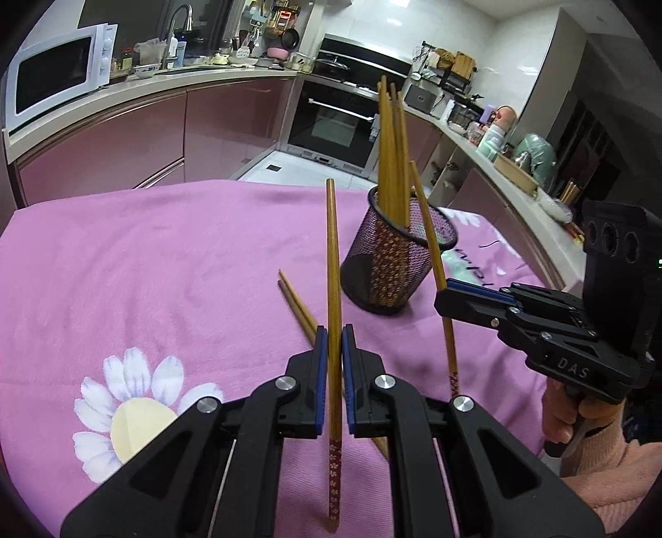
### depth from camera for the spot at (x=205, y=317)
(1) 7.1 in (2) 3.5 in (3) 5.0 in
(1)

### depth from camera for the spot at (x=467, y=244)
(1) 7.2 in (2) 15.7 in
(2)

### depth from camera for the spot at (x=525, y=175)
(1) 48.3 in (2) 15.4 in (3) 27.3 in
(3)

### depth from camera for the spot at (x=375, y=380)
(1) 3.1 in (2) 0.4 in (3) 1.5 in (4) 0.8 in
(1)

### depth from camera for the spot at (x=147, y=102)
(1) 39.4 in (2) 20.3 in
(2)

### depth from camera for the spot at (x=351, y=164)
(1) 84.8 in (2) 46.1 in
(1)

